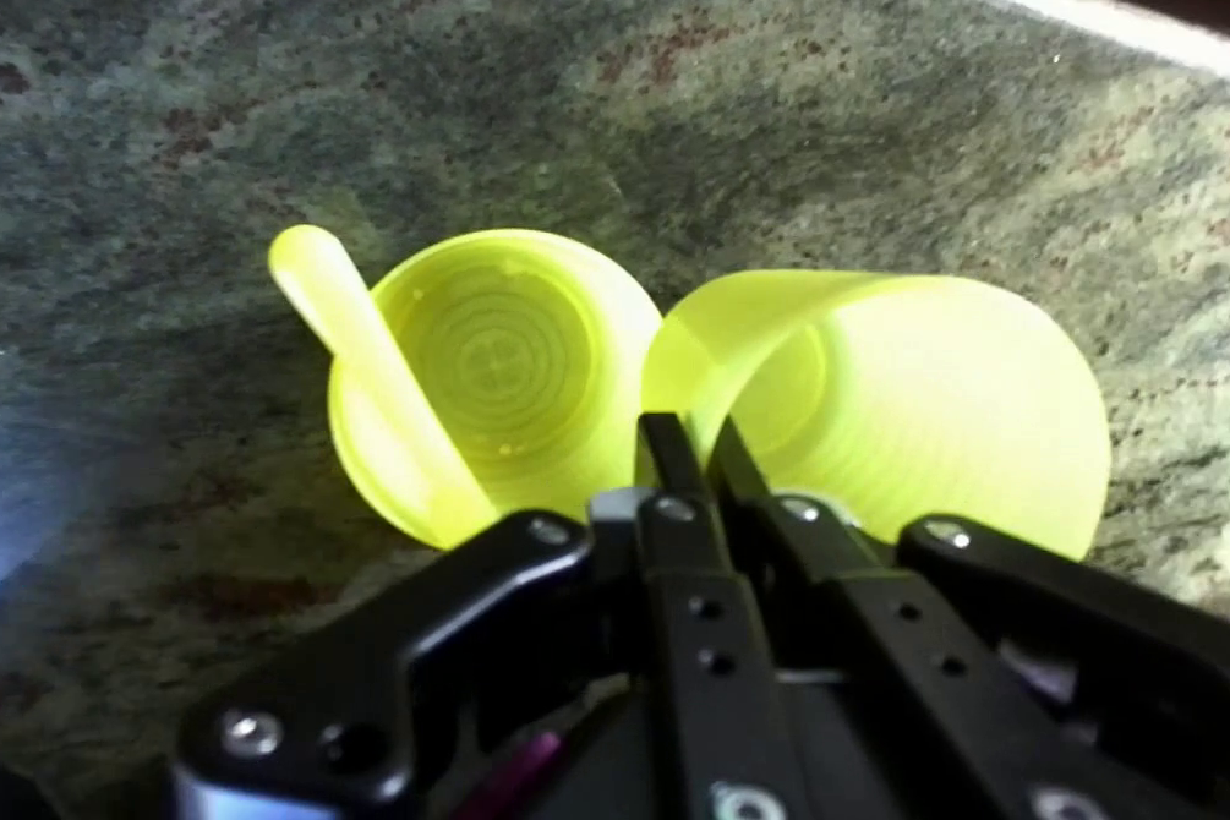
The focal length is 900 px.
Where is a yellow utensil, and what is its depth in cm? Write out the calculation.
Pixel: (377, 380)
Endpoints: (288, 230), (454, 522)
Apparent size = √((454 - 288)² + (522 - 230)²) = 336 px
Real size ≈ 11.4 cm
Depth = focal length · real size / apparent size = 900 · 11.4 / 336 = 30.5 cm
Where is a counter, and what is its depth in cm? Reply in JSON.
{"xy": [120, 135], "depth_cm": 30.7}
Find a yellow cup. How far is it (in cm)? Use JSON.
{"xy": [934, 404], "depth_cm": 19.9}
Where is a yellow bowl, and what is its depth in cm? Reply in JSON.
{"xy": [512, 343], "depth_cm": 34.4}
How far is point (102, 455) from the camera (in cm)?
34.3
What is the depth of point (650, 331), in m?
0.305
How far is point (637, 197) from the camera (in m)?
0.336
